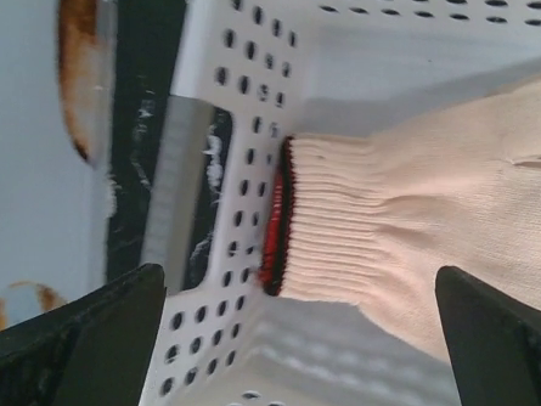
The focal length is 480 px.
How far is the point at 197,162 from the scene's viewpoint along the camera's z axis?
0.194 meters

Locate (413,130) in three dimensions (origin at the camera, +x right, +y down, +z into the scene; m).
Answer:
(0.063, -0.032, 0.208)

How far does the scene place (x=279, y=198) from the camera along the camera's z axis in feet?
0.764

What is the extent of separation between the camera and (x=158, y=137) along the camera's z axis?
0.979 feet

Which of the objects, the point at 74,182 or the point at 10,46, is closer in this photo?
the point at 10,46

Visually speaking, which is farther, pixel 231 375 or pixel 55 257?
pixel 55 257

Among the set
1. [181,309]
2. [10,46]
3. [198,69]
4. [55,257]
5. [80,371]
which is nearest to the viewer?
[80,371]

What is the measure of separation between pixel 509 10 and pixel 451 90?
0.044 metres

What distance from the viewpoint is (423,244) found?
20.5cm

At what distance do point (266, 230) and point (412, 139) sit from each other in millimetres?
82

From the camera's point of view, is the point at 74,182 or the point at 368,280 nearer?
the point at 368,280

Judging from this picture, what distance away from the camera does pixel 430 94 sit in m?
0.218

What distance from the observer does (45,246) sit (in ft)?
1.165

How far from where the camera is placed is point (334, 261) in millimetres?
221

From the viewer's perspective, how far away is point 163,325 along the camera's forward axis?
0.196m

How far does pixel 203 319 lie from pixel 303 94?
12.1cm

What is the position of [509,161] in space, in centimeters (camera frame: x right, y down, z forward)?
(10.3, -1.8, 19.8)

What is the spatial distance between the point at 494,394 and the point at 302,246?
0.428 feet

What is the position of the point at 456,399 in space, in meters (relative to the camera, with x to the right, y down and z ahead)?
(0.085, 0.090, 0.210)

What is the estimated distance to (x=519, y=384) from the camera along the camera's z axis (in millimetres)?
89

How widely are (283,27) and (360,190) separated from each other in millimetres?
82

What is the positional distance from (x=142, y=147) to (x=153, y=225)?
124mm

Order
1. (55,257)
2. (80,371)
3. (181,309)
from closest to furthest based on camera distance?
(80,371) < (181,309) < (55,257)
